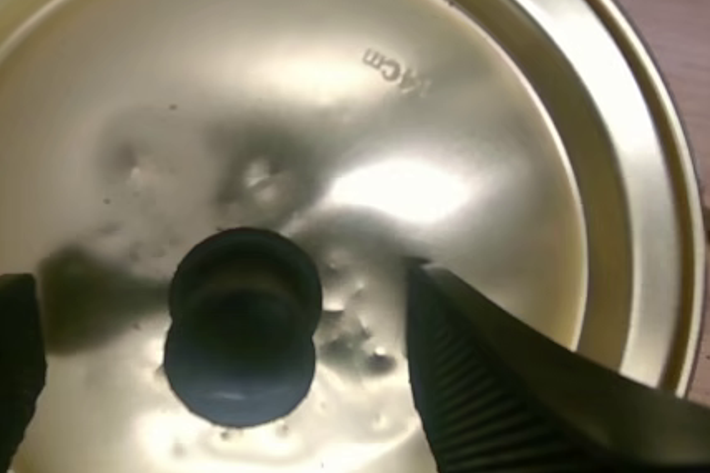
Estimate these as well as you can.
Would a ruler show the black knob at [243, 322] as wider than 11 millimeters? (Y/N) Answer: Y
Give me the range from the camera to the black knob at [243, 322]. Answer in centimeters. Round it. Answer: The black knob at [243, 322] lies at roughly 10 centimeters from the camera.
